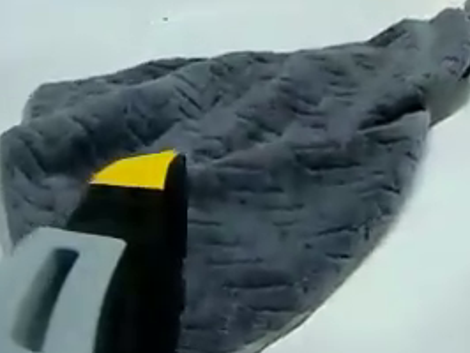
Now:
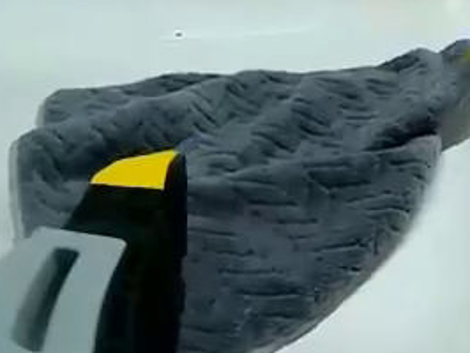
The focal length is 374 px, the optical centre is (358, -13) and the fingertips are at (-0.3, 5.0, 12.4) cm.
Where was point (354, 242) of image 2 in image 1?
[343, 227]
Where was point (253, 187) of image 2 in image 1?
[238, 174]
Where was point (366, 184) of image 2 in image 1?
[355, 165]
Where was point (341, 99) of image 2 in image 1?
[329, 77]
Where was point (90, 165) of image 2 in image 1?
[74, 158]
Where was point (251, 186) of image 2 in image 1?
[236, 172]
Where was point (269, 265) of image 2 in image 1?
[256, 255]
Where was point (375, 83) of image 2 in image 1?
[363, 59]
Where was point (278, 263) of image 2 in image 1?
[265, 253]
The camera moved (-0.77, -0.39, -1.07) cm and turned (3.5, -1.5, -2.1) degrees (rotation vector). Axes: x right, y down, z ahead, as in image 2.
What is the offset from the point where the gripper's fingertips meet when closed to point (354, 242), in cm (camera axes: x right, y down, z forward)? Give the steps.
In image 1: (343, 227)
Lens distortion: too large to triangulate
Estimated depth ≈ 18.3 cm
Right of the camera ≈ -0.3 cm
Down from the camera ≈ 15.0 cm
Offset = (right, down, depth) - fingertips = (-0.3, 15.0, 18.3) - (-0.3, 5.0, 12.4) = (0.0, 10.0, 5.9) cm
Between the fingers? no
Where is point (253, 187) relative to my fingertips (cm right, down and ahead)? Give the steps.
In image 1: (238, 174)
Lens distortion: too large to triangulate
Estimated depth ≈ 20.6 cm
Right of the camera ≈ -6.7 cm
Down from the camera ≈ 12.8 cm
Offset = (right, down, depth) - fingertips = (-6.7, 12.8, 20.6) - (-0.3, 5.0, 12.4) = (-6.4, 7.8, 8.2) cm
Between the fingers? no
